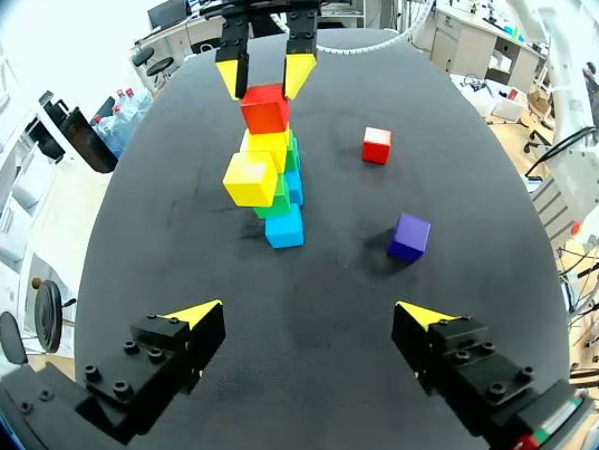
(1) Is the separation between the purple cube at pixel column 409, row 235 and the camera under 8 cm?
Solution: no
